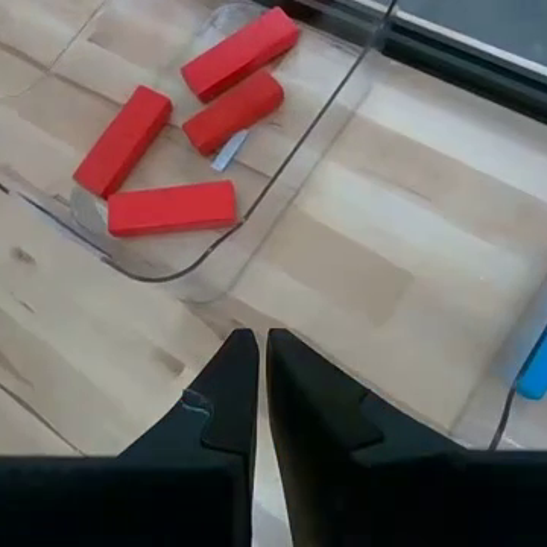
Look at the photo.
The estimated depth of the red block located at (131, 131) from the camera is 36.7 centimeters.
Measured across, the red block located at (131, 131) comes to 3.2 centimeters.
